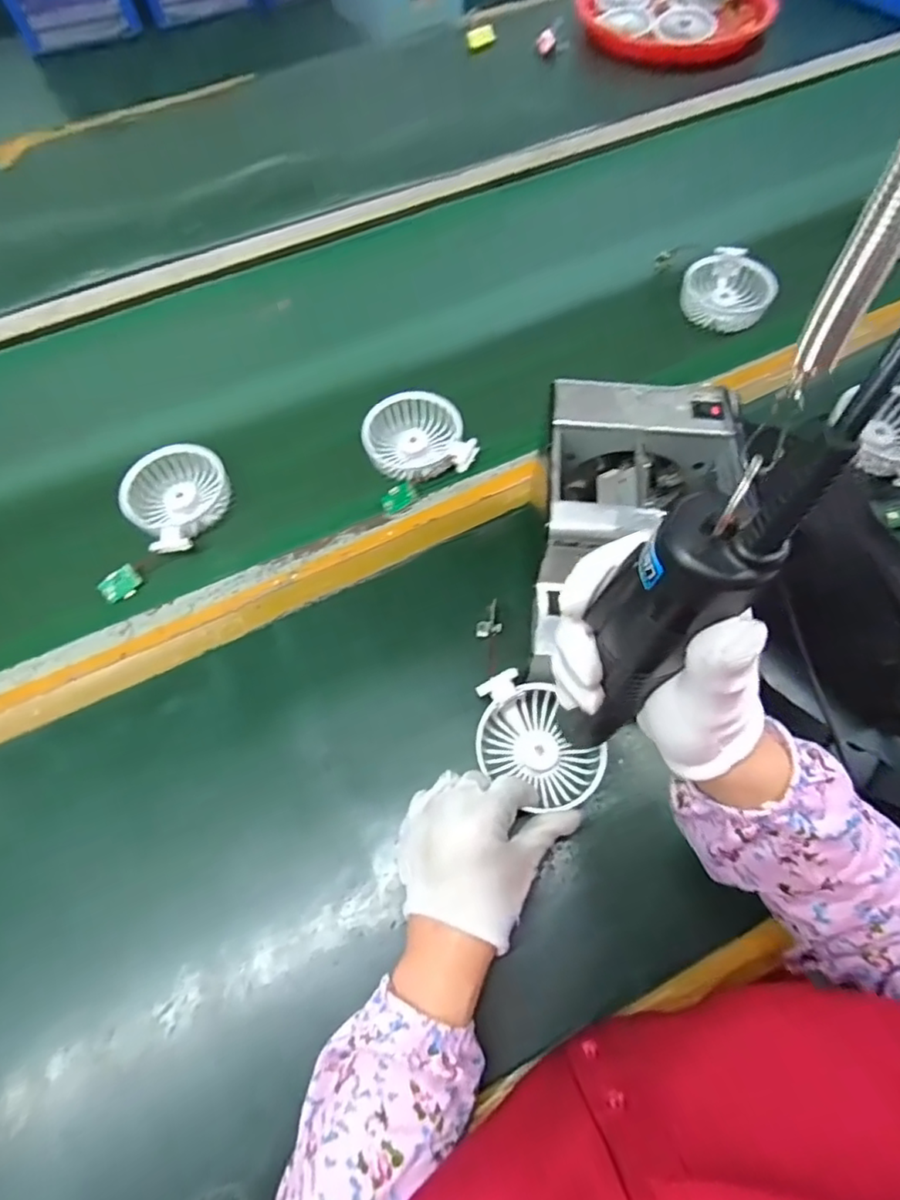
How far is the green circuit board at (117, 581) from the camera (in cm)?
53.2
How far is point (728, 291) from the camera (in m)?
0.623
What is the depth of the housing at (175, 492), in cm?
55.4
